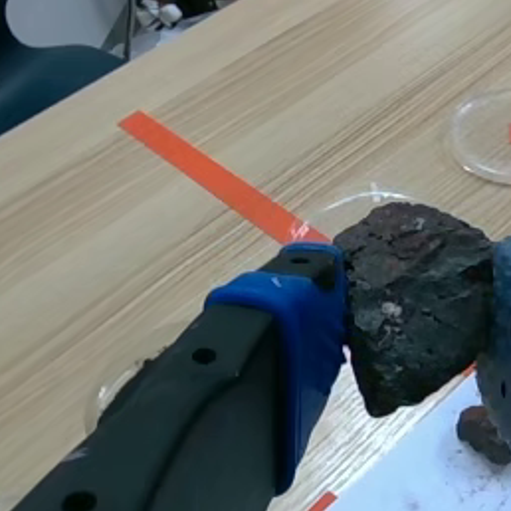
Q1. Does the dark rough rock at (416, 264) have to move left or right to be centred horizontally in the picture?
A1. Left

Q2. width of the dark rough rock less than 49 mm?
A2. Yes

